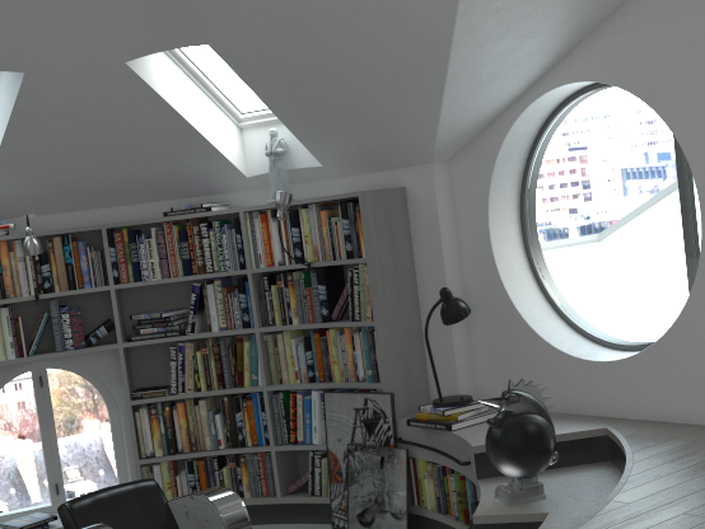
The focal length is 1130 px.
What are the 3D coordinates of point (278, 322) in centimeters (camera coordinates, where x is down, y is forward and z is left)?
(37, 720, 47)

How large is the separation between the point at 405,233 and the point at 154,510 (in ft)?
7.36

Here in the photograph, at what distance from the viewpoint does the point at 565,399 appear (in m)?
6.14

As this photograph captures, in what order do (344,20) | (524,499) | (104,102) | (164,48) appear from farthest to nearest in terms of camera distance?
(104,102)
(164,48)
(344,20)
(524,499)

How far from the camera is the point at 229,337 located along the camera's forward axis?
7.43 metres

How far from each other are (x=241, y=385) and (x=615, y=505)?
355cm

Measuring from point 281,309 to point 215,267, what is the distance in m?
0.52

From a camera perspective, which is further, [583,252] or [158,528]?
[583,252]

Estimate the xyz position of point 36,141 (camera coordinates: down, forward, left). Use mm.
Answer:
(-734, 6923, 1895)

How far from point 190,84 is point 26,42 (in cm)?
107

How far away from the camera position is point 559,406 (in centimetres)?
619

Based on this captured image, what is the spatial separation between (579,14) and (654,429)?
6.75ft

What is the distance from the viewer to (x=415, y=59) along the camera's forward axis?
551cm

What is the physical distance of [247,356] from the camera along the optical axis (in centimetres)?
731

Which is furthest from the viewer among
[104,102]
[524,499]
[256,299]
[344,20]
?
[256,299]

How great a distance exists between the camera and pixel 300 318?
23.4 feet

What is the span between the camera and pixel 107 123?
6905mm

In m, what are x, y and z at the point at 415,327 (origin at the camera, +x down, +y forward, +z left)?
(0.38, 6.83, -0.38)

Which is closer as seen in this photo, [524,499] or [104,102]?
[524,499]

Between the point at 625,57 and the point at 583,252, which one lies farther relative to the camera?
the point at 583,252

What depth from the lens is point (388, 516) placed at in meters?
6.56

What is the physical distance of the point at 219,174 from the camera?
7.39 metres

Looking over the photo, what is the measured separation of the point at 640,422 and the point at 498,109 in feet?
6.12
